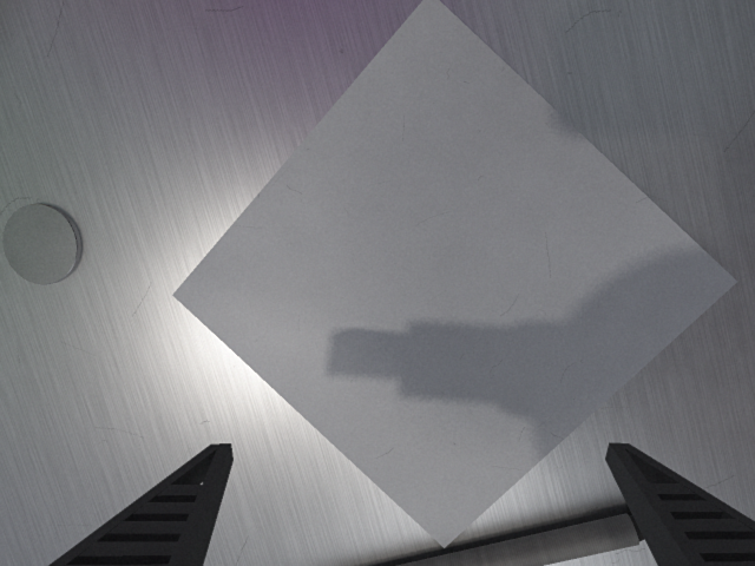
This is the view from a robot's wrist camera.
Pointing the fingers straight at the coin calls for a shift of 10.8 cm to the left and 1.6 cm up.
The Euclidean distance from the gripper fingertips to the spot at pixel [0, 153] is 15.1 cm.
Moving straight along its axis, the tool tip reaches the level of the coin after 7.1 cm.
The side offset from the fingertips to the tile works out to 1.2 cm to the right.
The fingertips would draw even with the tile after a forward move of 5.4 cm.
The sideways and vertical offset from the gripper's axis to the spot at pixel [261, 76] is 3.9 cm to the left and 6.2 cm up.
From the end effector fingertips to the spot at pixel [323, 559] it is 8.6 cm.
